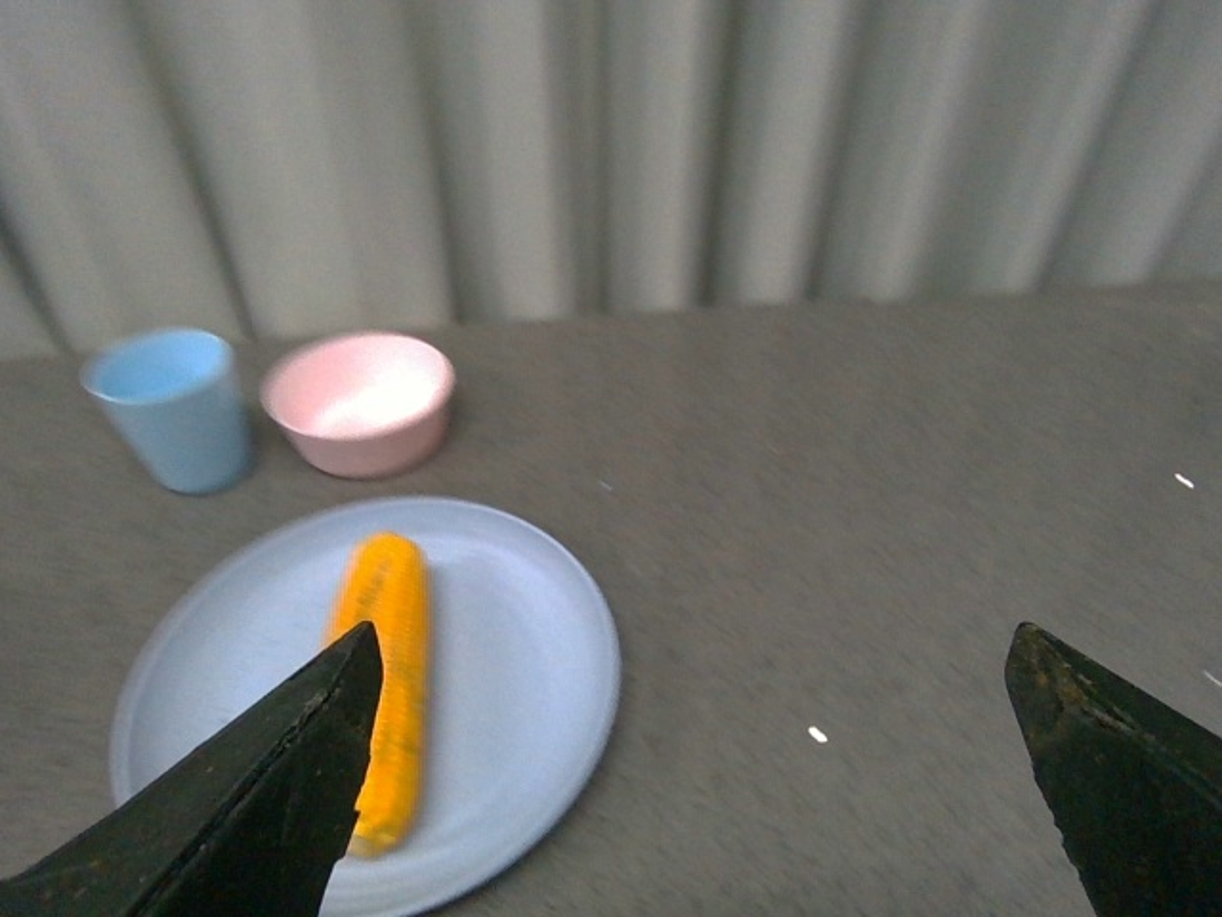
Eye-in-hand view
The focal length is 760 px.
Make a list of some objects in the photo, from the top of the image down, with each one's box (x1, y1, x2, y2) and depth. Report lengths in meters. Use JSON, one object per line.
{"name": "gray curtain", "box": [0, 0, 1222, 357], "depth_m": 0.558}
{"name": "blue cup", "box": [80, 329, 252, 495], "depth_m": 0.441}
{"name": "pink bowl", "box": [262, 332, 454, 478], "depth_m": 0.568}
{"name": "light gray plate", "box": [111, 497, 621, 917], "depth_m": 0.387}
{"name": "yellow corn cob", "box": [325, 533, 430, 856], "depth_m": 0.372}

